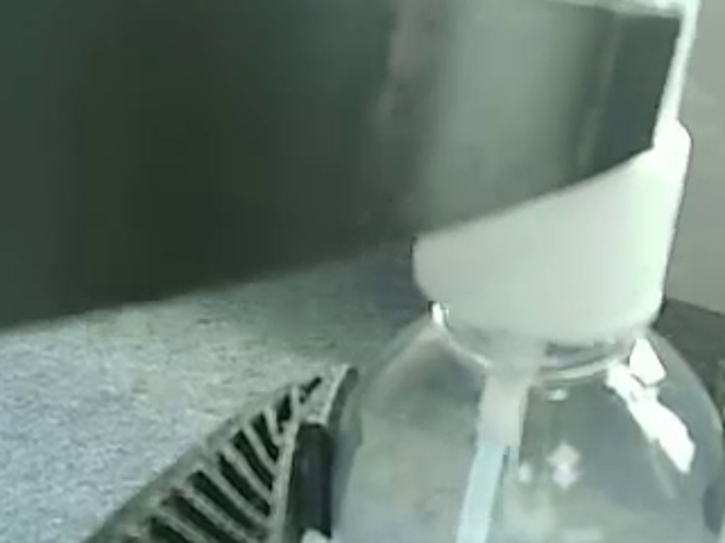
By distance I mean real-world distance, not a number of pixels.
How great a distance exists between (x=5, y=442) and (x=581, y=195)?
0.35 meters

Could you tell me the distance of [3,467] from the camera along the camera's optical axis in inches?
15.22

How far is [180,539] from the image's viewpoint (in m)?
0.09

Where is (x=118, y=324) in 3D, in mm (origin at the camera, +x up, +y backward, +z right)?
(-24, -487, -111)

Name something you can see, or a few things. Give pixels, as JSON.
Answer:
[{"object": "clear bottle", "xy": [517, 510]}]

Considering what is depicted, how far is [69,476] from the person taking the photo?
38.2 cm

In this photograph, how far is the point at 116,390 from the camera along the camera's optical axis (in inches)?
17.07

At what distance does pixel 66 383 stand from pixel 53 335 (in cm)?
4.3

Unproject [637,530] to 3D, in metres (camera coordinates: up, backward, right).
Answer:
(-0.026, -0.102, 0.027)

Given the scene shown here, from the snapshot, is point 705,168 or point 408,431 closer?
point 408,431

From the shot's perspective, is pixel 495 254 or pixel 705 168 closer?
pixel 495 254

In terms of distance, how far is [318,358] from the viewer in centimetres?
45.6

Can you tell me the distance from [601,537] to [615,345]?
0.062 feet

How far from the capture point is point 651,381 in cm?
10.5

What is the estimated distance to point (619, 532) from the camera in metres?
0.10

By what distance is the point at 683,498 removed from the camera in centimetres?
10.3

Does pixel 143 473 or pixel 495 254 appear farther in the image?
pixel 143 473
